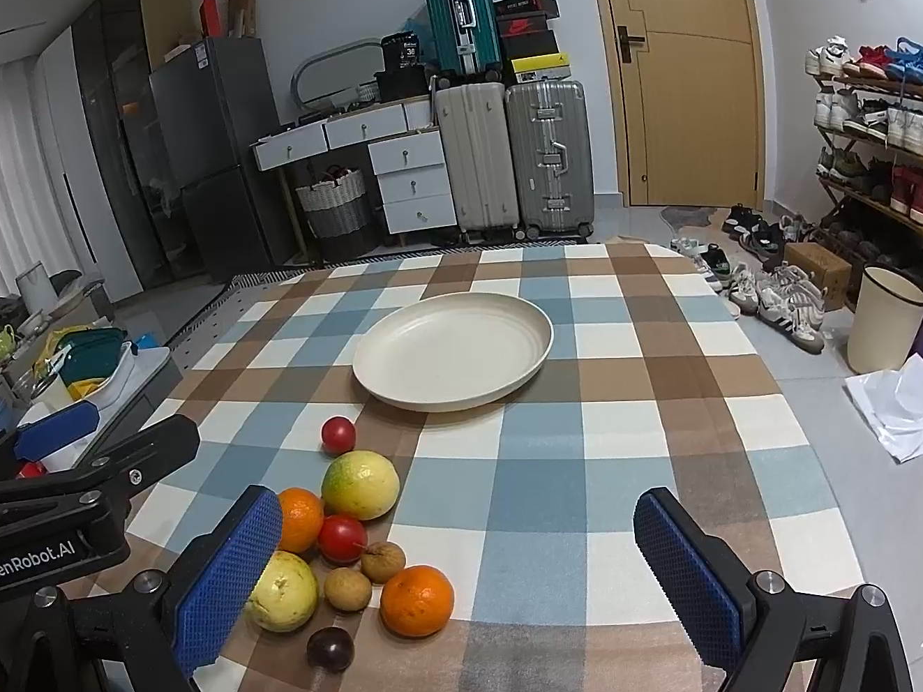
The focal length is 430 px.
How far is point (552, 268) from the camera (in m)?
0.579
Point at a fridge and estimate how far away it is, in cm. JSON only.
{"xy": [215, 102], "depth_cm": 161.9}
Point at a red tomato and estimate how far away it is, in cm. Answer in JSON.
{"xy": [342, 540], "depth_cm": 24.6}
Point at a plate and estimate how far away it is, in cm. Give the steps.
Pixel: (455, 351)
Edge pixels: (354, 371), (552, 332)
Size in pixels = √((552 - 354)² + (371 - 332)²) = 202 px
True size ≈ 19.5 cm
Distance from the camera = focal length · true size / size in pixels = 430 · 19.5 / 202 = 41.5 cm
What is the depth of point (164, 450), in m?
0.127
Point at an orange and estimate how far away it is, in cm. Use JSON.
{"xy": [416, 599], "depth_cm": 20.0}
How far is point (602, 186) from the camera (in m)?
2.153
